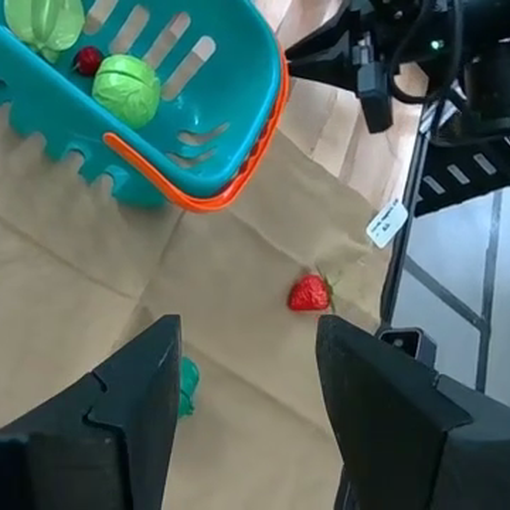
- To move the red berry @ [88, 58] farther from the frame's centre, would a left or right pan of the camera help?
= right
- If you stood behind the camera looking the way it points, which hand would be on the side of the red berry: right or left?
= left
